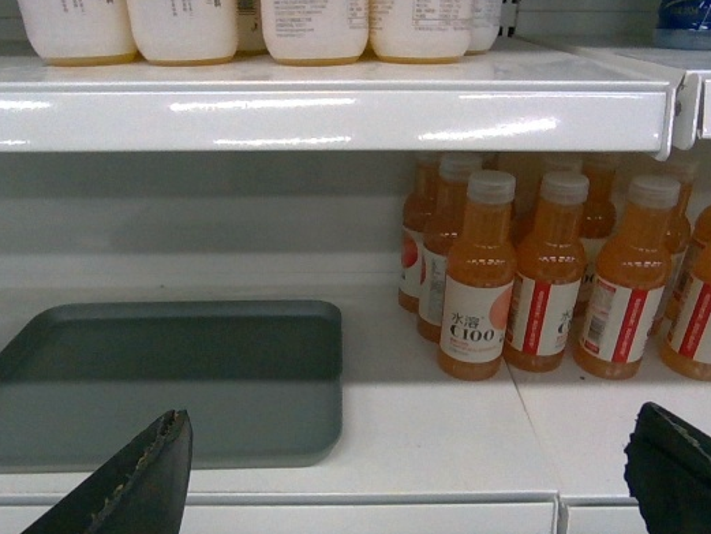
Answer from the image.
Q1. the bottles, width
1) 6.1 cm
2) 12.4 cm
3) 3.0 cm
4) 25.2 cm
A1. 1

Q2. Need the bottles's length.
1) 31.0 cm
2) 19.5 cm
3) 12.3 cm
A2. 2

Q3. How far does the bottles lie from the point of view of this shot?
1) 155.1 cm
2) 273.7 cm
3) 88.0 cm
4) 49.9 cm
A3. 4

